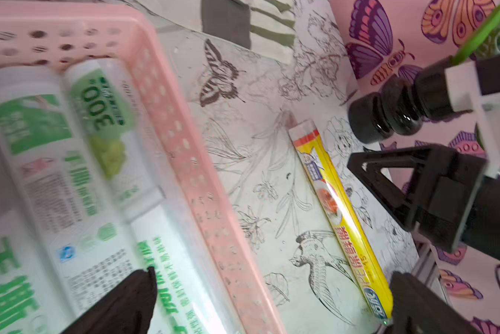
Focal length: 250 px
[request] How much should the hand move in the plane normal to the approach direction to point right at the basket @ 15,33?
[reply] left: 15.4 cm, up: 7.6 cm
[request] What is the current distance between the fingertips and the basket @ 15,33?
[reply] 19.8 cm
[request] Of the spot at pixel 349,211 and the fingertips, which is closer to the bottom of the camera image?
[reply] the fingertips
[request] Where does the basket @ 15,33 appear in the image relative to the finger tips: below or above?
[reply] above
